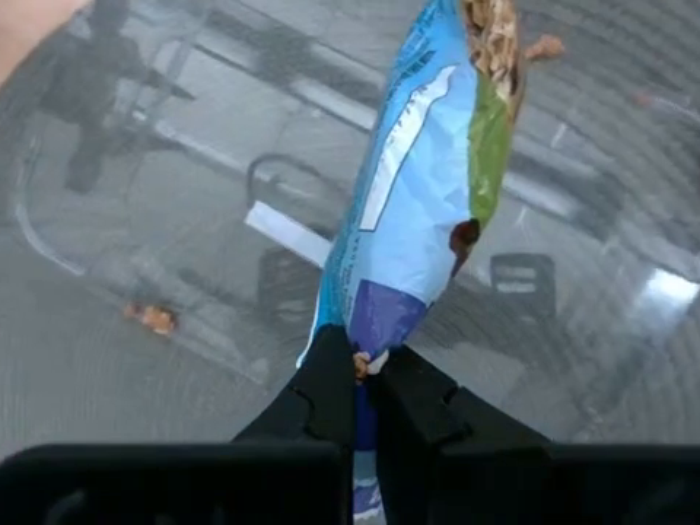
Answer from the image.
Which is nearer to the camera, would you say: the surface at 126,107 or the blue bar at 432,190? The blue bar at 432,190 is nearer the lens.
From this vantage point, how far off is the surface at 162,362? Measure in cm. The surface at 162,362 sits about 17.2 cm away.
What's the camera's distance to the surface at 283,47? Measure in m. About 0.157 m from the camera.
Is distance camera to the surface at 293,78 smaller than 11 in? Yes
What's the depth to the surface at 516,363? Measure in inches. The camera is 6.4 in from the surface at 516,363.
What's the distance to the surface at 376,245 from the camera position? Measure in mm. 92 mm or so.
